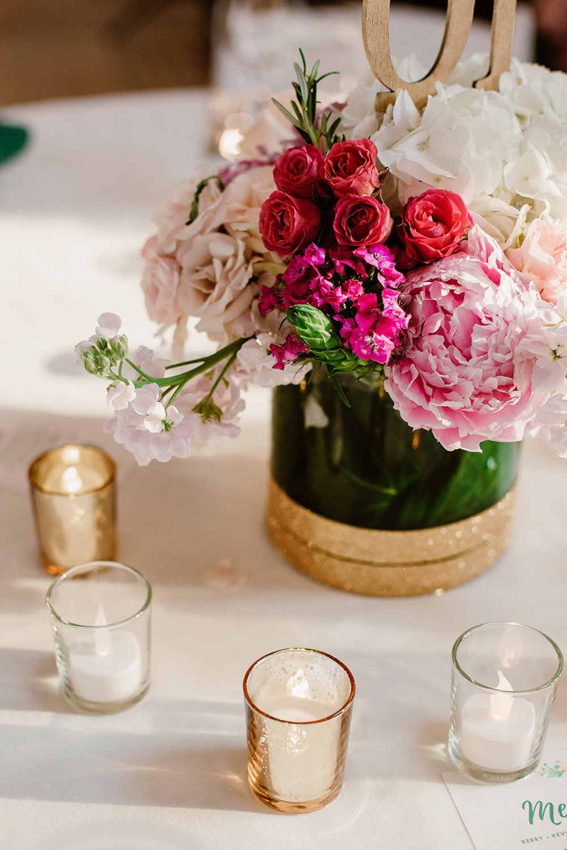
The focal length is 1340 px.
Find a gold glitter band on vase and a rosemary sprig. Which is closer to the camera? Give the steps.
Gold glitter band on vase: pixel (388, 548), depth ~ 80.4 cm
Rosemary sprig: pixel (308, 109), depth ~ 71.3 cm
Comparison: 71.3 < 80.4
Answer: rosemary sprig
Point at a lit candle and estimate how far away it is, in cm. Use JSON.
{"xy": [300, 742], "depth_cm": 65.6}
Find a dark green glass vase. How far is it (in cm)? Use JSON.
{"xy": [381, 484], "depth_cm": 78.4}
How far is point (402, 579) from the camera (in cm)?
81.8
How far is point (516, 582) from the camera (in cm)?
84.2
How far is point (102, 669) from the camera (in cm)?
72.6
